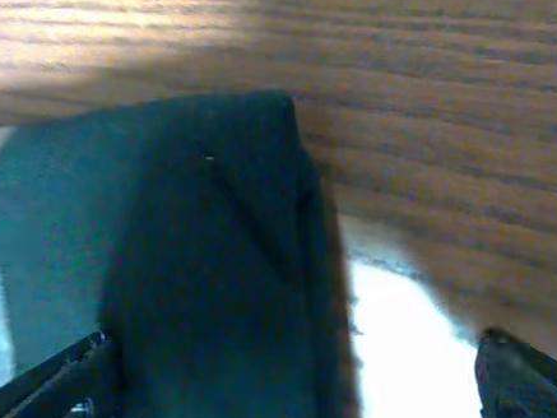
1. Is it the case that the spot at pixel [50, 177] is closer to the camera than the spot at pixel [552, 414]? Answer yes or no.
No.
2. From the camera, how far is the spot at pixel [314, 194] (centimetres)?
Close to 10.6 centimeters.
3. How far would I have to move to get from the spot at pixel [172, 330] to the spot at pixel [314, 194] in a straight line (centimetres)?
~4.7 centimeters
